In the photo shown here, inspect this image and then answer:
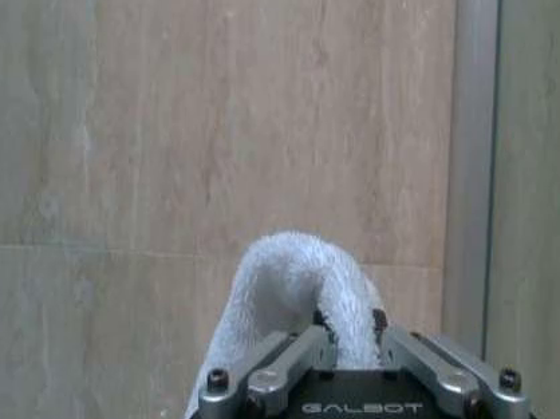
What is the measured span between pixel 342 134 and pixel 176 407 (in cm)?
25.3

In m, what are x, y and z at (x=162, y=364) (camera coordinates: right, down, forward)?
(-0.109, 0.110, 0.429)

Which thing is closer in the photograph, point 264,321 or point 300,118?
point 264,321

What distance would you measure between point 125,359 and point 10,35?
24.9 centimetres

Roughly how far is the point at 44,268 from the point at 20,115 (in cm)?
10.8

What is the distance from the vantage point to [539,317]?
43.9 centimetres

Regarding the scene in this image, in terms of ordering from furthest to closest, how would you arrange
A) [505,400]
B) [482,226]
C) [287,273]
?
[482,226] → [287,273] → [505,400]

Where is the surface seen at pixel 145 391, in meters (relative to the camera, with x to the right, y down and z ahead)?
(-0.126, 0.128, 0.430)

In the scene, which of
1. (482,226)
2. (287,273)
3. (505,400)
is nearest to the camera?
(505,400)

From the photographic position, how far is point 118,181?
423 millimetres

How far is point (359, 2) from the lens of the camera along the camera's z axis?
42.1cm

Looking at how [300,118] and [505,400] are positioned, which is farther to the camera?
[300,118]

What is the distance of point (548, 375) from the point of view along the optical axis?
0.440m

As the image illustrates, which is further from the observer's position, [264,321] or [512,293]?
[512,293]

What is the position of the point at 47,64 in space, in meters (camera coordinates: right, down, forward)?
(-0.214, -0.101, 0.419)

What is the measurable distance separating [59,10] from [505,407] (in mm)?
442

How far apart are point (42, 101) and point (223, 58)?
168 mm

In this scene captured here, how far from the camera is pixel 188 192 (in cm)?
42.3

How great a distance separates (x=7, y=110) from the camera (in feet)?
1.378

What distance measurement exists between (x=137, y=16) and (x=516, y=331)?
449mm

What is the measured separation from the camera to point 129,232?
425 millimetres

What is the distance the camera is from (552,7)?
42.7cm

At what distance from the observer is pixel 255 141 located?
0.423m
